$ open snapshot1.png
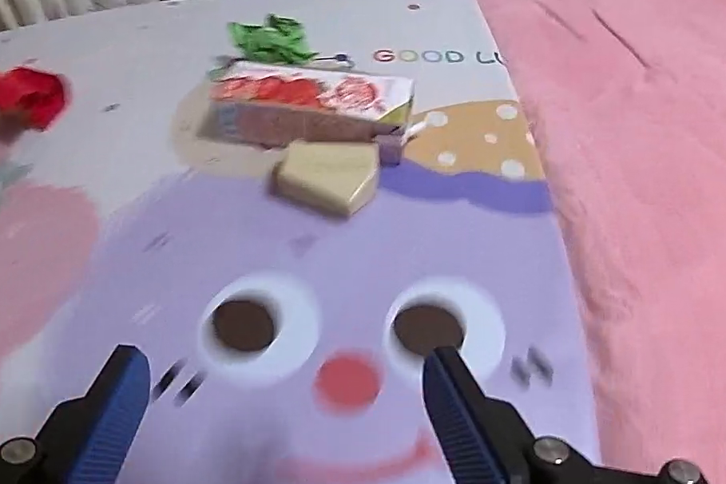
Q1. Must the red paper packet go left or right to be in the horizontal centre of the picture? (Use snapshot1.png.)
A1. Right

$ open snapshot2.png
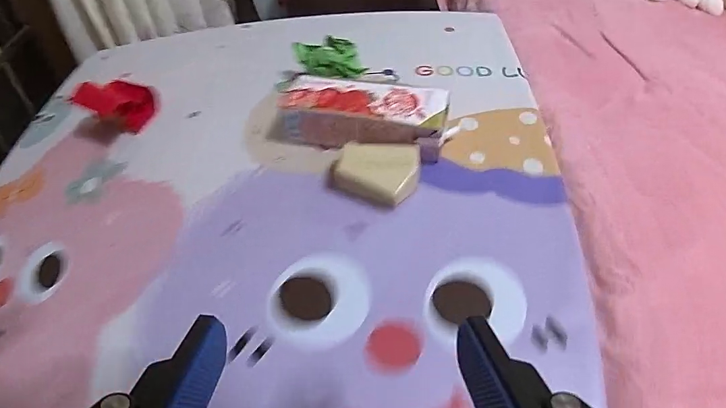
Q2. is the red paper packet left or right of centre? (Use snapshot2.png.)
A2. Left

